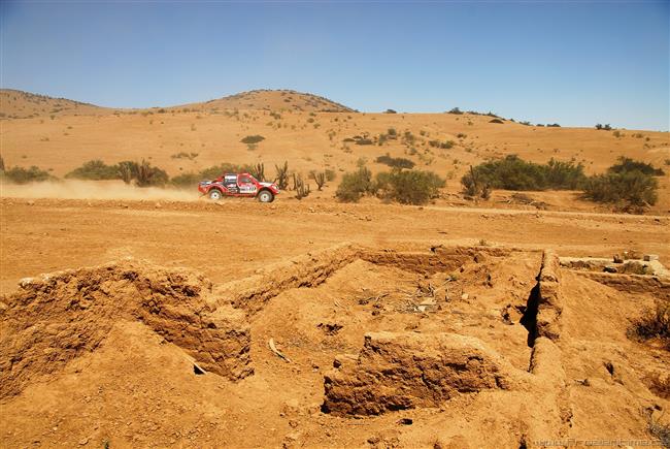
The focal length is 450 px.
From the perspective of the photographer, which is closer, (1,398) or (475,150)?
(1,398)

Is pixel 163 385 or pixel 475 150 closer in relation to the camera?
pixel 163 385

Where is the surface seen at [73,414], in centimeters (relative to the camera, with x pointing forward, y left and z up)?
(453, 264, -192)

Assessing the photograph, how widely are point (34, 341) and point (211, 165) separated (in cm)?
3432

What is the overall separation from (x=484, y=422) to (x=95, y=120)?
6237cm

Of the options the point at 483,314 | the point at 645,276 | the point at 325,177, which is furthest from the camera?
the point at 325,177

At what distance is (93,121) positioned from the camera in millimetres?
55438

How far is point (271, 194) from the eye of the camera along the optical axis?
21.5 metres

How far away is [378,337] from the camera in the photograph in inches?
192

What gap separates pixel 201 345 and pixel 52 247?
9455 mm

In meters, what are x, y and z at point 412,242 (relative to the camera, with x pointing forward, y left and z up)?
(12.58, -2.18, -0.49)

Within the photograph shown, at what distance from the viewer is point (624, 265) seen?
1062 cm

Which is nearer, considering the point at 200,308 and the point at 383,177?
the point at 200,308

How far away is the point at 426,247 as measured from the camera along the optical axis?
462 inches

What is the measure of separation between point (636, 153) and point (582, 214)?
91.0 ft

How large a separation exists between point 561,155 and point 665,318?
41.1 meters

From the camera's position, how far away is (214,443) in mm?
4551

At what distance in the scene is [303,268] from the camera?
27.6 ft

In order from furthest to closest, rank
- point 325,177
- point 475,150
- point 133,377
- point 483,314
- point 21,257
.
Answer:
point 475,150
point 325,177
point 21,257
point 483,314
point 133,377

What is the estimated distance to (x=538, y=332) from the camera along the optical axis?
6.30 meters

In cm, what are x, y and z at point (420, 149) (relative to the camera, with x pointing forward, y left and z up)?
(4738, -898, 795)

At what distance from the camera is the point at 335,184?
30.6 meters

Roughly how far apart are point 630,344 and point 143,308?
803 centimetres
